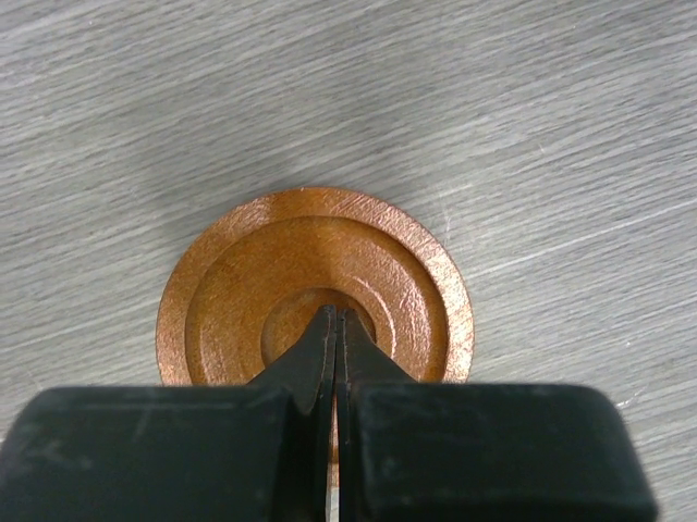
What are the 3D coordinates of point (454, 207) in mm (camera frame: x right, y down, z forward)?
(40, -21, 151)

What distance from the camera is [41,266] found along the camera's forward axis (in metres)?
0.148

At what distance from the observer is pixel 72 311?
0.151m

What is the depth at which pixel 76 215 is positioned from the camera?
0.477ft

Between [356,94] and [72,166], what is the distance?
0.323 feet

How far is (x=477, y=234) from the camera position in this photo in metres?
0.154

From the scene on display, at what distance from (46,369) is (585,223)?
0.204m

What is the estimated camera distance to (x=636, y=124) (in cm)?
14.9

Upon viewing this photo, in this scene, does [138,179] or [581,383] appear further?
[581,383]

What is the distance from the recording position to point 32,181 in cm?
14.3

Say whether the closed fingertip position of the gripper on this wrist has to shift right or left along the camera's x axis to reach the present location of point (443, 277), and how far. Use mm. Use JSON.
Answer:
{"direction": "right", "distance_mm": 36}

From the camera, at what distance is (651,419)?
0.561 ft

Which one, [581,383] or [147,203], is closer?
[147,203]

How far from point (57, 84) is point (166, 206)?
0.167ft

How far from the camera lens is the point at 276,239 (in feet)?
0.466

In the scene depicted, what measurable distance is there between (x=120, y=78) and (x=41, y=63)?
2.5 cm

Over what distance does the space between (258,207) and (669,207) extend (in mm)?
148

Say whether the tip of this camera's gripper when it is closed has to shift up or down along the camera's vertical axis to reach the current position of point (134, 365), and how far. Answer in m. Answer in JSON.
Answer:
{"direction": "down", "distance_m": 0.019}

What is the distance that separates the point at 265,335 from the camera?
14.9cm

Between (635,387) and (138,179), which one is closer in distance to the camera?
(138,179)

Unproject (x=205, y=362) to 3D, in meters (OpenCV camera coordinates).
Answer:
(-0.047, 0.033, 0.146)

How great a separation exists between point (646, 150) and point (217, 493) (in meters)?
0.178

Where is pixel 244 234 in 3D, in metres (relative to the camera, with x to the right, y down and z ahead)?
(-0.032, -0.010, 0.139)

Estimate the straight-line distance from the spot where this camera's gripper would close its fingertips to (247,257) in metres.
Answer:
0.037

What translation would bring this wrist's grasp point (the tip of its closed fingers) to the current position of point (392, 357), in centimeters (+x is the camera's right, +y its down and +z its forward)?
(2.0, 1.4, 0.2)
